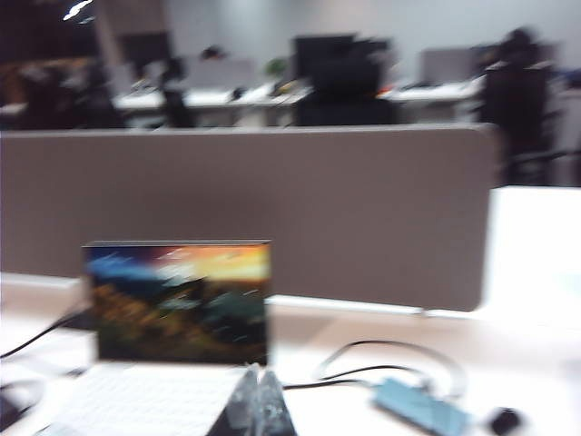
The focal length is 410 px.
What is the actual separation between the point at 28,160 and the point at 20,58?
4.98 meters

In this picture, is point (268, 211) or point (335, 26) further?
point (335, 26)

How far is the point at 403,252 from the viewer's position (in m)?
0.70

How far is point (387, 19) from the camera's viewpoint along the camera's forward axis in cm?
395.1

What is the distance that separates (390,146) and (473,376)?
362 millimetres

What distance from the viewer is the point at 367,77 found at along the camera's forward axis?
1.88m

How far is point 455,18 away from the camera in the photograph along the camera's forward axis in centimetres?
373.6

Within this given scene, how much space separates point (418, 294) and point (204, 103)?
3.46m

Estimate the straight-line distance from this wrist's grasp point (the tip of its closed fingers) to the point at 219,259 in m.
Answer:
0.57

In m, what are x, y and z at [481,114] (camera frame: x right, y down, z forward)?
(1.333, -0.729, 2.978)

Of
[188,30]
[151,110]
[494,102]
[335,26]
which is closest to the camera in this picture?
[494,102]

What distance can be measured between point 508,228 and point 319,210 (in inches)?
24.26

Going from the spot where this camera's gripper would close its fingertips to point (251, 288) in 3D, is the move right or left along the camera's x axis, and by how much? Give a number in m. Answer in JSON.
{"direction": "left", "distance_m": 0.060}

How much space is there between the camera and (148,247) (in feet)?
2.17

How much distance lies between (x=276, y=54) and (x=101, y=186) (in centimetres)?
418.8

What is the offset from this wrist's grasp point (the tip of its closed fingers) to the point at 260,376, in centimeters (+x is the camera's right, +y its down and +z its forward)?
(-4.3, 20.2, 52.4)

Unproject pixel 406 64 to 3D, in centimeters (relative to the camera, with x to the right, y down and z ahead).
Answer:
(107.5, -147.6, 403.6)

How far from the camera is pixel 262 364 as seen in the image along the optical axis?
64.5cm

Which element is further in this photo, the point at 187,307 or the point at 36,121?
the point at 36,121

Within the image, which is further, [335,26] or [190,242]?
[335,26]

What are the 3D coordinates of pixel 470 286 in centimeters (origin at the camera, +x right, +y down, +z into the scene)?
(29.3, 11.7, 69.5)

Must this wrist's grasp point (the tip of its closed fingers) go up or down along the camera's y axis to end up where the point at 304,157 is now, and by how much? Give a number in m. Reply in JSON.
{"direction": "up", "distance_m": 0.133}

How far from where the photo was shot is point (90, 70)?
3.47 meters

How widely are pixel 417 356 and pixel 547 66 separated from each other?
2.90 m

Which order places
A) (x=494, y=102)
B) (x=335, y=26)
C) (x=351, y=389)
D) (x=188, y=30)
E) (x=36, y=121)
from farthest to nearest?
(x=188, y=30)
(x=335, y=26)
(x=36, y=121)
(x=494, y=102)
(x=351, y=389)

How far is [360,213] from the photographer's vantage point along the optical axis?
68.6 centimetres

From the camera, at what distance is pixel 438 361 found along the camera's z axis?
0.64 metres
